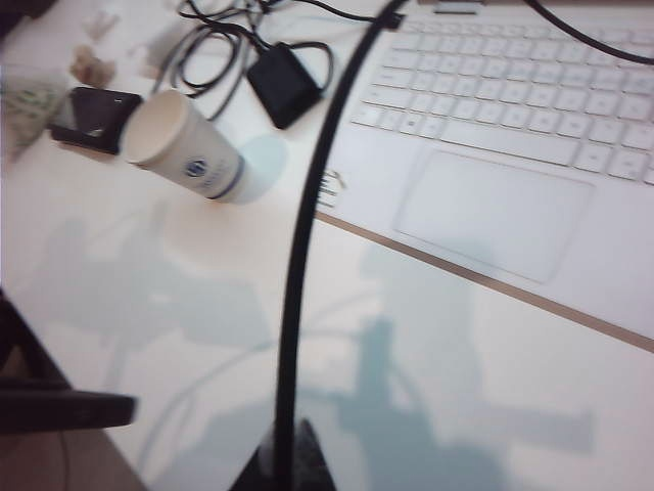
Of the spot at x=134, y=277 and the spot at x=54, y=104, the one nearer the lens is the spot at x=134, y=277.
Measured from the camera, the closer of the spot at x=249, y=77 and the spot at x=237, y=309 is the spot at x=237, y=309.
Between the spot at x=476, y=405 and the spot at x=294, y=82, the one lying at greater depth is the spot at x=294, y=82.
